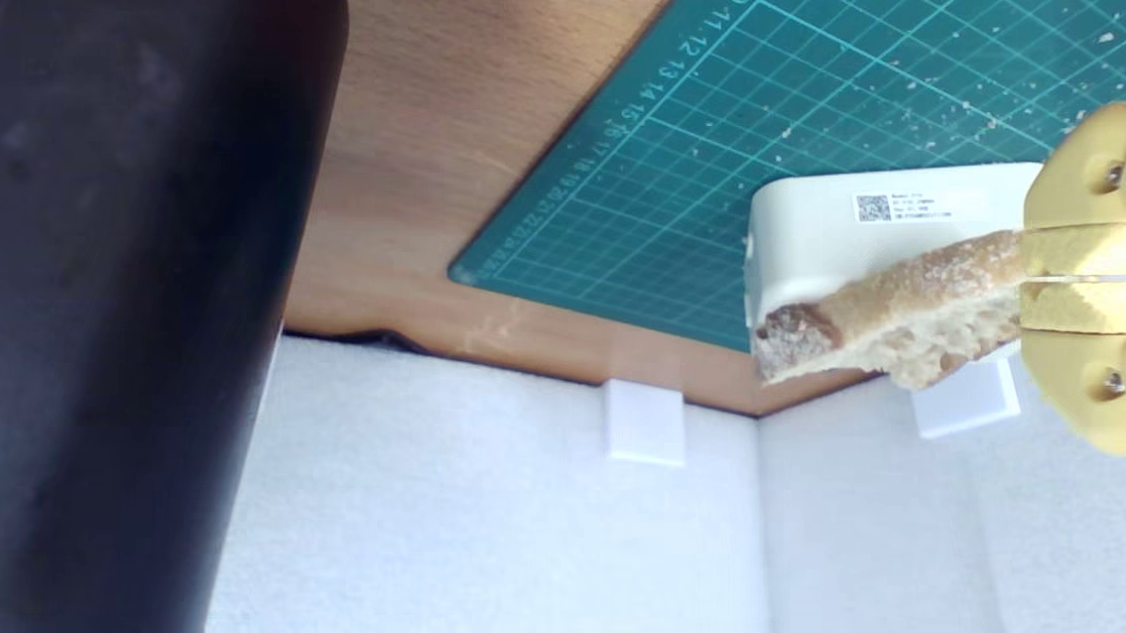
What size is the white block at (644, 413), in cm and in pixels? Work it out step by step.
True span ≈ 6.4 cm
Opposite edges: (638, 460), (648, 385)
Span in pixels = √((648 − 638)² + (460 − 385)²) = 76 px
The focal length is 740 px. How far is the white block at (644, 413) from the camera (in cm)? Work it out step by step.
Distance from the camera = focal length × true span / span in pixels = 740 × 6.4 / 76 = 62.3 cm
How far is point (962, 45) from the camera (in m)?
0.272
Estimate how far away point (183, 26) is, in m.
0.156
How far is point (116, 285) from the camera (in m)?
0.136
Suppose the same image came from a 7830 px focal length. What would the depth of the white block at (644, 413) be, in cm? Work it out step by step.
Distance from the camera = focal length × true span / span in pixels = 7830 × 6.4 / 76 = 659.4 cm
